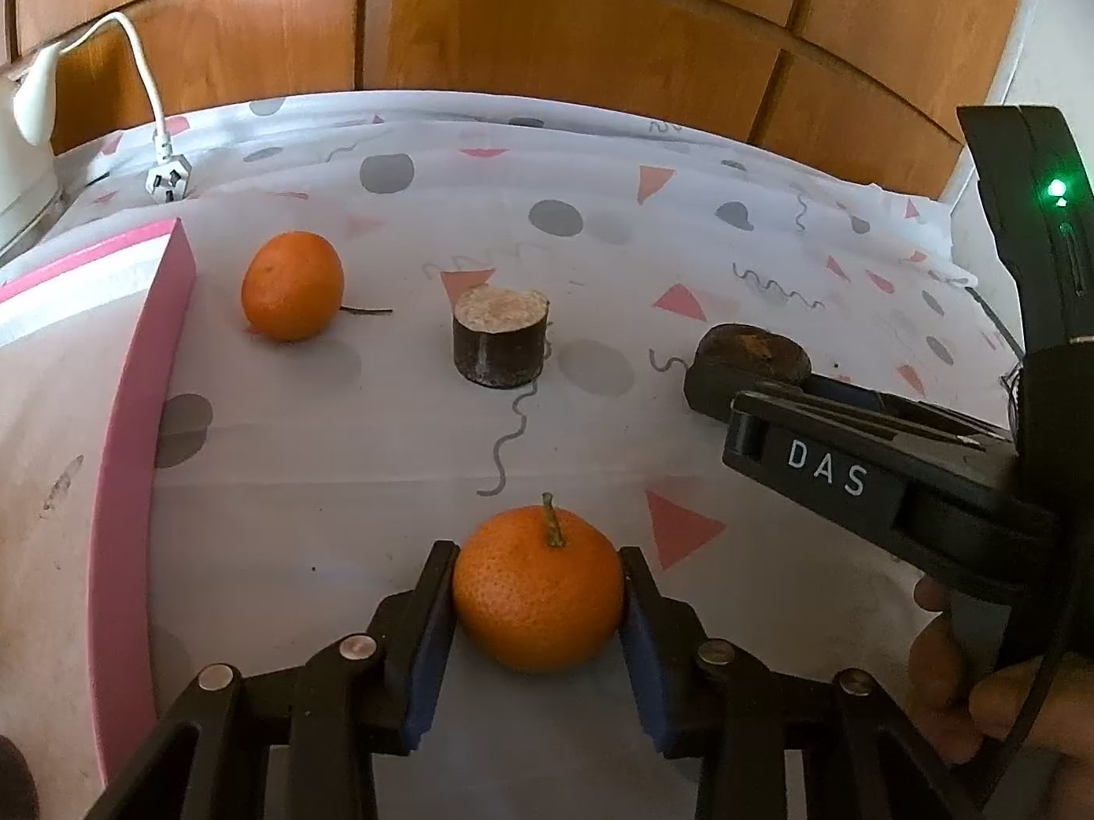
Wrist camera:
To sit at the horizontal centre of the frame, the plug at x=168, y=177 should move right.
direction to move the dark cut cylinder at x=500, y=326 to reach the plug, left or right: left
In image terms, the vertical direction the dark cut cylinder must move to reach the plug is up.
